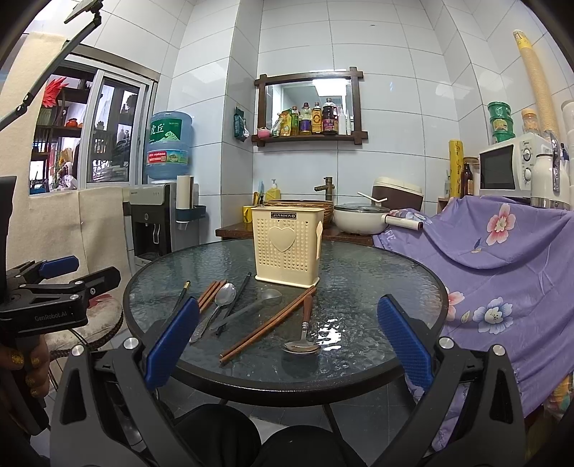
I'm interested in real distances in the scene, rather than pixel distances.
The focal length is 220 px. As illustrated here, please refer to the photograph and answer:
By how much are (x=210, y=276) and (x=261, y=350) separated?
0.950ft

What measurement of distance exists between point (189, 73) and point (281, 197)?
1110 mm

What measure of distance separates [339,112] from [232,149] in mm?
708

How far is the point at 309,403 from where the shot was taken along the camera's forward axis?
0.571 feet

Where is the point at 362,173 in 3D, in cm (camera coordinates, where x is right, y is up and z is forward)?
(48.0, 37.0, 131.9)

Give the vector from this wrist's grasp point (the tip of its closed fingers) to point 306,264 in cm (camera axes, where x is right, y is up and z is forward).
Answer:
(3.7, -2.7, 29.7)

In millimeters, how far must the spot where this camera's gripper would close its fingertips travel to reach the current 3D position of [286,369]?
143

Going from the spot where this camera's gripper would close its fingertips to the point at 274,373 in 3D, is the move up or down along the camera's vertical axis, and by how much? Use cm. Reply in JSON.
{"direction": "down", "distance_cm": 11.8}

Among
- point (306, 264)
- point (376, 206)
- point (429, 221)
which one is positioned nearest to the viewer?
point (306, 264)

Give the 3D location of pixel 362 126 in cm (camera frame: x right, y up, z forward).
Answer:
(49.2, 68.1, 126.3)

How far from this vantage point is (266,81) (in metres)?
1.342

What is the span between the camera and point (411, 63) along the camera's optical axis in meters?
1.047

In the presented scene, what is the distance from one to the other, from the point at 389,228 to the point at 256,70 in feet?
4.846

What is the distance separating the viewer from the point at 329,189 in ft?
4.293

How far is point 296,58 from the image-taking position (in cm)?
127.9

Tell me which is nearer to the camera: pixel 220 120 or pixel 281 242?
pixel 281 242

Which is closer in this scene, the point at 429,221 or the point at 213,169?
the point at 429,221

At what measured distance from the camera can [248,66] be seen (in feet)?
4.058

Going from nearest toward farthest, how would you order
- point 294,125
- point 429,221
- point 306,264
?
point 306,264 < point 429,221 < point 294,125

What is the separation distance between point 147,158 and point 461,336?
159.8 centimetres

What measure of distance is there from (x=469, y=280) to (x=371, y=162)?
0.969 meters

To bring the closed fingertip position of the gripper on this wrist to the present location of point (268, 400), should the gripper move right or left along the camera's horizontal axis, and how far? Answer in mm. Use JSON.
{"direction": "left", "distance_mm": 20}

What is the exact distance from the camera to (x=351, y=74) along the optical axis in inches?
45.91

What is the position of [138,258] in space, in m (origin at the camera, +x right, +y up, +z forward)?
(-0.858, -0.152, 1.059)

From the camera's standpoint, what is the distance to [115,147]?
952 mm

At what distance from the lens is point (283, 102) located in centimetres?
138.5

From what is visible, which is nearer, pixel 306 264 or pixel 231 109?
pixel 306 264
